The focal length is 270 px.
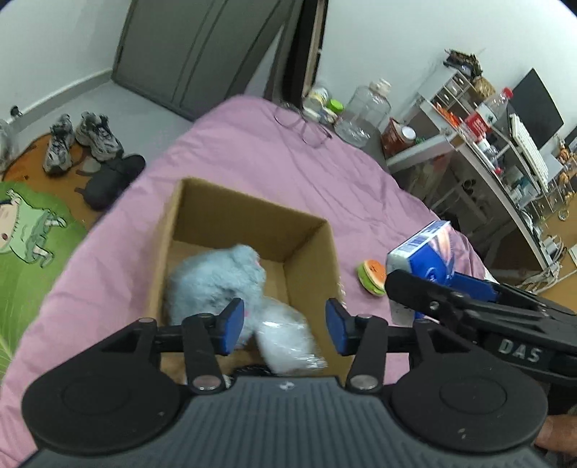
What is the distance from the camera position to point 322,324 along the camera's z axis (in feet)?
0.800

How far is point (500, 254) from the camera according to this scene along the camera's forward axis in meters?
1.171

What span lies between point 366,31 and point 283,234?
0.997 m

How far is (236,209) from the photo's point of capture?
0.255 m

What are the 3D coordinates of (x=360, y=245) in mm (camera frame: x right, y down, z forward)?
(127, 10, 444)

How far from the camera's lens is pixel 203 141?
397 millimetres

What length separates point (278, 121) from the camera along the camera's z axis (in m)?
0.544

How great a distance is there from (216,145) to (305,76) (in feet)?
1.471

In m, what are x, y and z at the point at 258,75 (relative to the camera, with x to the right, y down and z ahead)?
(-0.117, -0.716, 1.005)

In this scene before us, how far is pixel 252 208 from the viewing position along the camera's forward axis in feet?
0.843

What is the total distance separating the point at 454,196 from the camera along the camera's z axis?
0.977 metres

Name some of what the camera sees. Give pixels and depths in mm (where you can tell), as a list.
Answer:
- cluttered desk (498, 158)
- grey-blue plush toy (216, 284): 206 mm
- open cardboard box (310, 248): 294 mm
- pink bed (252, 166): 422 mm
- green cartoon mat (25, 245)
- burger toy (371, 277): 373 mm

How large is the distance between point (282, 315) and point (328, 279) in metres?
0.056

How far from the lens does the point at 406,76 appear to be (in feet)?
2.834

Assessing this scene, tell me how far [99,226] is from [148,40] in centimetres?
127.2

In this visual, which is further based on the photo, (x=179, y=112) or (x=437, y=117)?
(x=179, y=112)

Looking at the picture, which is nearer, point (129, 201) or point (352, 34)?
point (129, 201)
